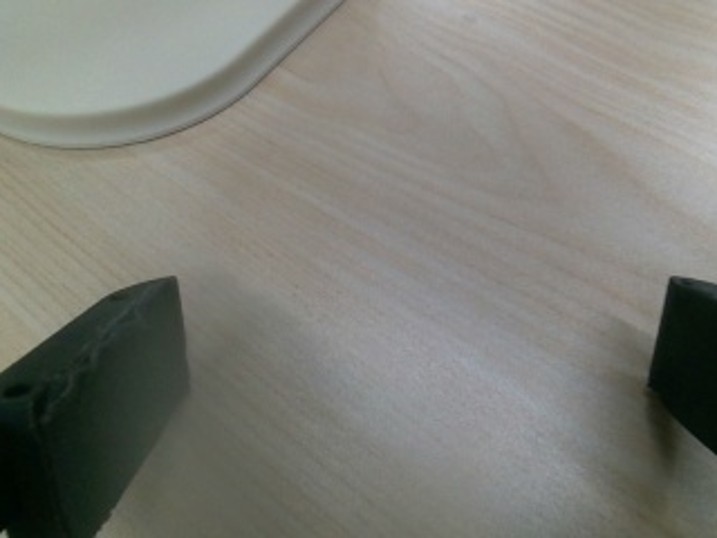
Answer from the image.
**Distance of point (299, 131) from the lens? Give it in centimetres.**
Approximately 12.8 cm.

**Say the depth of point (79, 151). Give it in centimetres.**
About 12.7 cm from the camera.

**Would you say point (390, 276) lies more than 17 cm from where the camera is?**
No.

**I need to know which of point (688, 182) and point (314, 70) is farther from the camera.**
Point (314, 70).

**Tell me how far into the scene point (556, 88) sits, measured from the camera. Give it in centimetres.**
Close to 13.3 cm.

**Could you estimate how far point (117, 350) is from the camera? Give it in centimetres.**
Its depth is about 6.9 cm.

